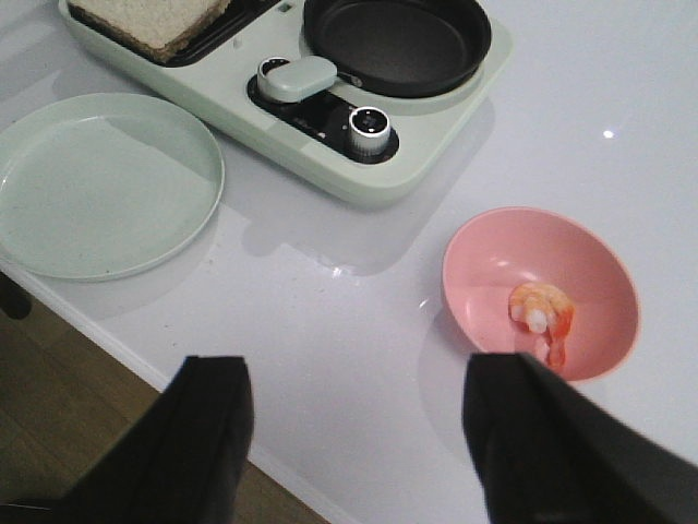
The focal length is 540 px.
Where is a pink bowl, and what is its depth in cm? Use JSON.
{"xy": [505, 248], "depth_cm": 40.8}
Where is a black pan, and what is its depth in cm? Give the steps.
Pixel: (396, 48)
Edges: (311, 49), (489, 49)
Apparent size = 489 - 311 = 178 px
True size ≈ 15.0 cm
Depth = focal length * true size / apparent size = 540 * 15.0 / 178 = 45.5 cm
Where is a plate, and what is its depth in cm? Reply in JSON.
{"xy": [112, 177], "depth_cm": 43.8}
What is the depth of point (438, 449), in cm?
35.8
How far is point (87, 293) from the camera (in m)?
0.39
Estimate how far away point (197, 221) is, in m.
0.42
